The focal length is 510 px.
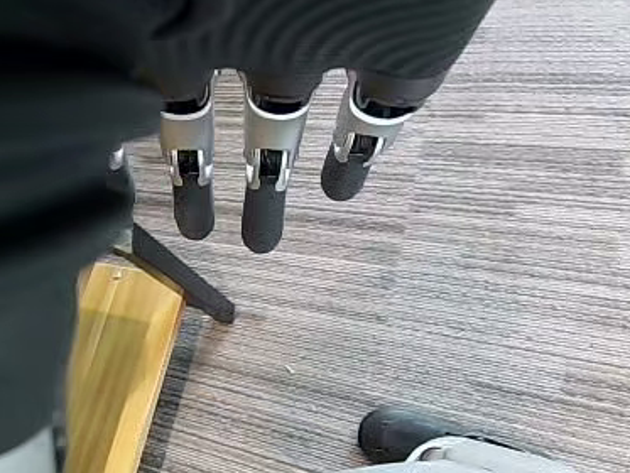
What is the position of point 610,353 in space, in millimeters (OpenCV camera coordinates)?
(273, 111, 529)

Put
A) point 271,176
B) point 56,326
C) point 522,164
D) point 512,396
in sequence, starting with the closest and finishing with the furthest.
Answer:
point 56,326 < point 271,176 < point 512,396 < point 522,164

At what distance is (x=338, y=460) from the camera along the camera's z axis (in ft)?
1.745

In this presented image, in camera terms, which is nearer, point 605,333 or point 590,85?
point 605,333

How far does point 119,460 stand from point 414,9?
0.522 meters

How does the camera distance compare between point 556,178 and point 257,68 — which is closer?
point 257,68

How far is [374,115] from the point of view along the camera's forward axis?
0.136 metres

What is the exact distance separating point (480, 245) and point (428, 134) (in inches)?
5.97

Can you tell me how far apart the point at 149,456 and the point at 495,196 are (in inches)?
19.41

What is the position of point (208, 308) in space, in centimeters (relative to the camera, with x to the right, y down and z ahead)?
(-11.9, 8.0, 55.5)

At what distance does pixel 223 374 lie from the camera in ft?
1.921

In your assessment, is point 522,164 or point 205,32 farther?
point 522,164

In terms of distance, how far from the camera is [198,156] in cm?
13.9

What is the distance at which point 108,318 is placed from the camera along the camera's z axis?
1.660ft

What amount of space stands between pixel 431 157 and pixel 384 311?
193mm

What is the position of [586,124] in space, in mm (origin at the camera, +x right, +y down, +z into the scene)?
(290, -122, 614)

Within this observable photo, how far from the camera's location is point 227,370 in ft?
1.923

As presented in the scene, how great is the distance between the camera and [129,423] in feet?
1.594

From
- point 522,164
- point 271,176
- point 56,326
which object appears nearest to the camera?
point 56,326

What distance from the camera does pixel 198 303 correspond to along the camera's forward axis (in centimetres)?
54.3

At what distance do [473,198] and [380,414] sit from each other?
0.850 feet

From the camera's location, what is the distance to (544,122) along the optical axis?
0.624 meters

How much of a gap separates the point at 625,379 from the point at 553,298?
3.63 inches
